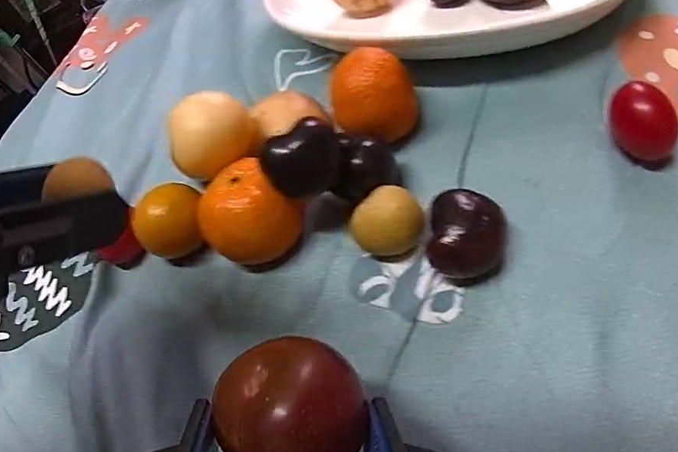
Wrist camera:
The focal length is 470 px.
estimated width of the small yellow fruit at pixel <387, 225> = 27 mm.
